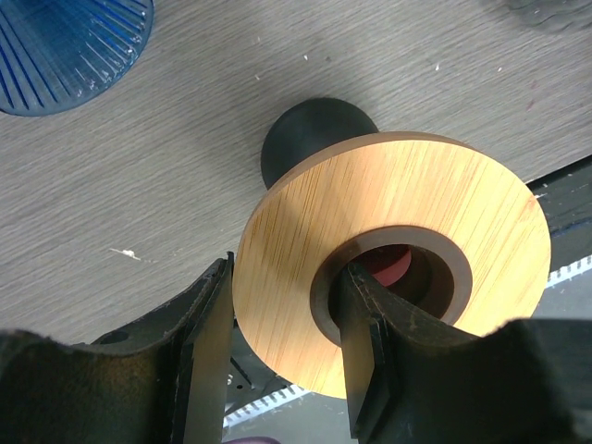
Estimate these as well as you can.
Which is closest to the camera between the surface at [292, 178] and the surface at [56, 24]?
The surface at [292, 178]
In this picture, how far from the camera is the surface at [501, 16] in centimeters?
About 24.4 cm
Estimate the camera's range to the surface at [106, 201]. In centimeters, please.
About 26.2 cm
